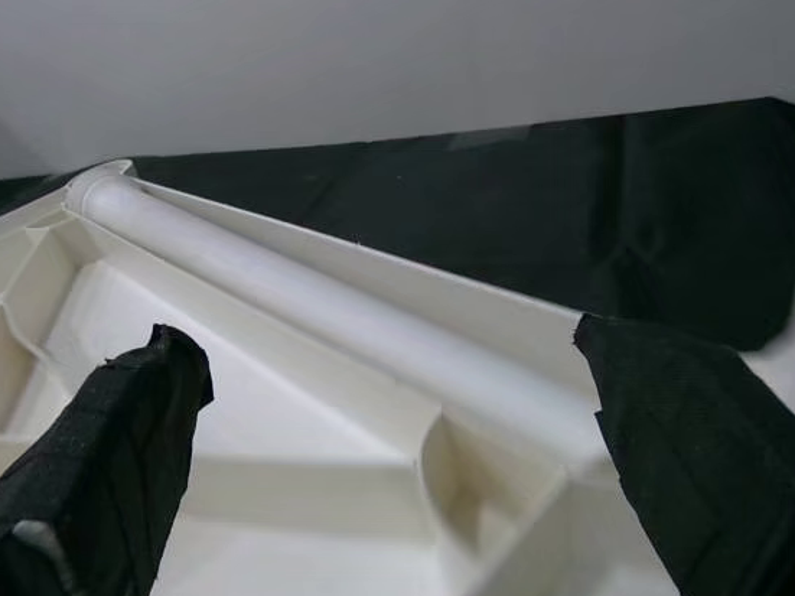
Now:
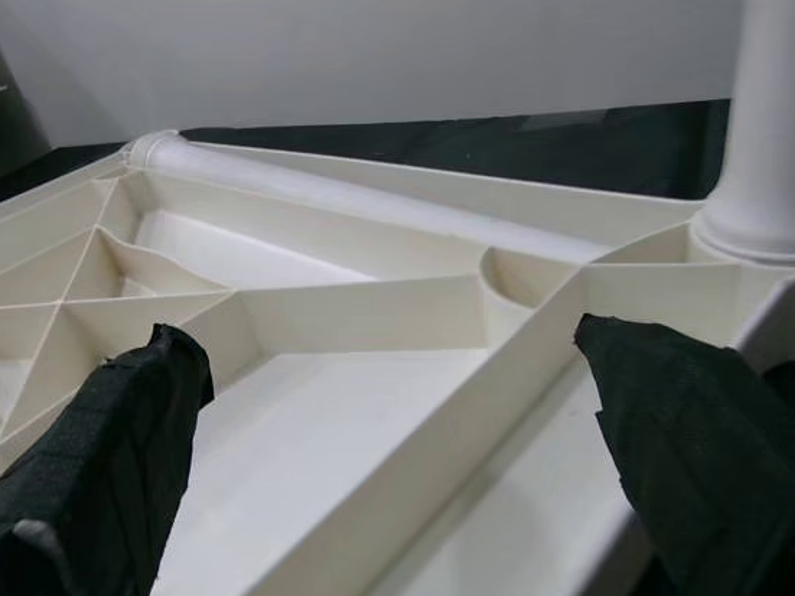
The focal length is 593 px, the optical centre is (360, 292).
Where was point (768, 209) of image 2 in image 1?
out of view
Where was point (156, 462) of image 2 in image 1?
on the gripper
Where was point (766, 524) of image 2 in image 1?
on the gripper
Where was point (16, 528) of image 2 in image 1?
on the gripper
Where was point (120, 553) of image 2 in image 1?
on the gripper
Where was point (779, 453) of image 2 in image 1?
on the gripper
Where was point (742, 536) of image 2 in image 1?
on the gripper
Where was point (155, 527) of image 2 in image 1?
on the gripper
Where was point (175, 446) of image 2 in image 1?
on the gripper
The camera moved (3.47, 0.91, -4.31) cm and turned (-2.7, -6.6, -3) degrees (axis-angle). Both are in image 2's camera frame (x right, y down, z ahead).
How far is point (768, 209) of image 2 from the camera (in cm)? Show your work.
Same point in image 1: out of view, so can't triangulate
Depth ≈ 18.7 cm
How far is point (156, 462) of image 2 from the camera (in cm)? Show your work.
Same point in image 1: it moves with the camera, so can't triangulate
Depth ≈ 7.9 cm
